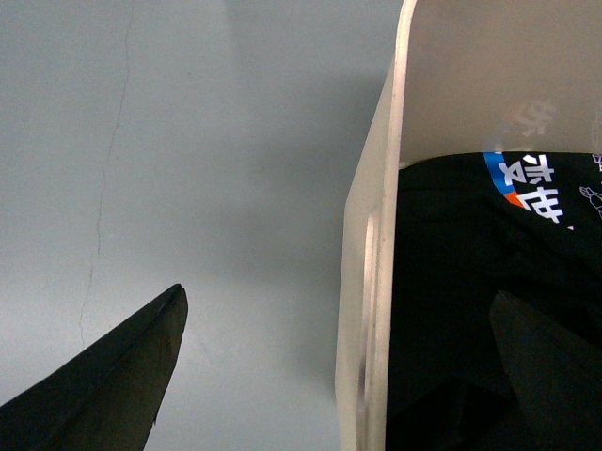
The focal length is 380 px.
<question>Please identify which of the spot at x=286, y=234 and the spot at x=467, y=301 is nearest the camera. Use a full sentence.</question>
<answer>Comparing the spot at x=286, y=234 and the spot at x=467, y=301, the smaller distance from the camera belongs to the spot at x=467, y=301.</answer>
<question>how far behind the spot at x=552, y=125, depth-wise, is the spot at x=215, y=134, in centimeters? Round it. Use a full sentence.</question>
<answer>The spot at x=215, y=134 is more remote from the camera than the spot at x=552, y=125 by 9 cm.</answer>
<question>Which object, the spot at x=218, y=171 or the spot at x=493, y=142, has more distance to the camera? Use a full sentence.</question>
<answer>Out of the spot at x=218, y=171 and the spot at x=493, y=142, the one further from the camera is the spot at x=218, y=171.</answer>
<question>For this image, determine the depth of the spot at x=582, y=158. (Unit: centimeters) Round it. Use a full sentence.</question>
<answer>The camera is separated from the spot at x=582, y=158 by 28 cm.</answer>
